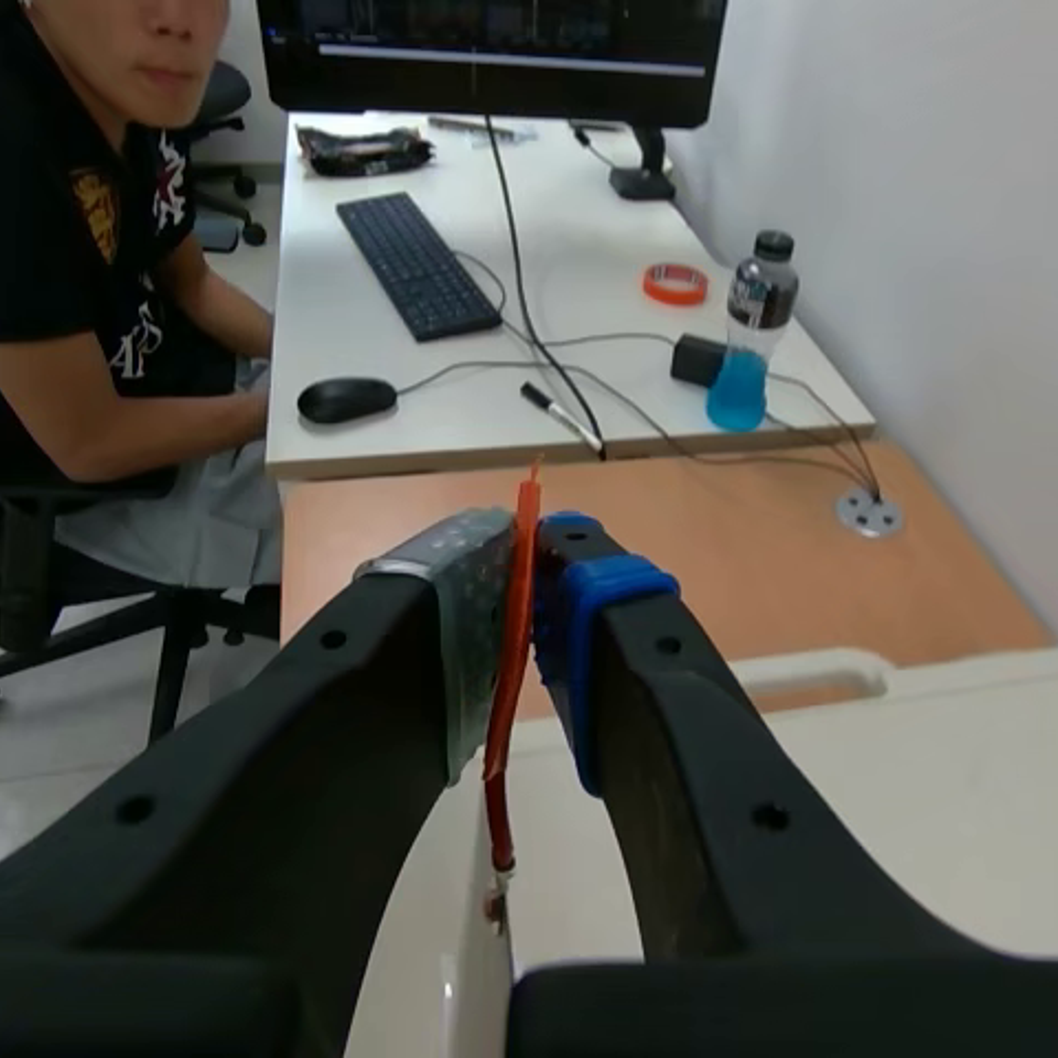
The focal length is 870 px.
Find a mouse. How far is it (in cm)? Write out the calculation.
Position in the image: (329, 402)
Opposite edges: (298, 406), (394, 394)
Size in pixels = sqrt((394 - 298)^2 + (406 - 394)^2) = 97 px
Real size: about 10.1 cm
Depth = focal length * real size / size in pixels = 870 * 10.1 / 97 = 90.6 cm
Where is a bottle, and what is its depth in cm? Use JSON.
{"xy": [765, 281], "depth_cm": 86.8}
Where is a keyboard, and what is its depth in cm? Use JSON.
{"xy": [428, 285], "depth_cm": 112.7}
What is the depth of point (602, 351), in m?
1.078
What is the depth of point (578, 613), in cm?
10.1
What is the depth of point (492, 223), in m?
1.310
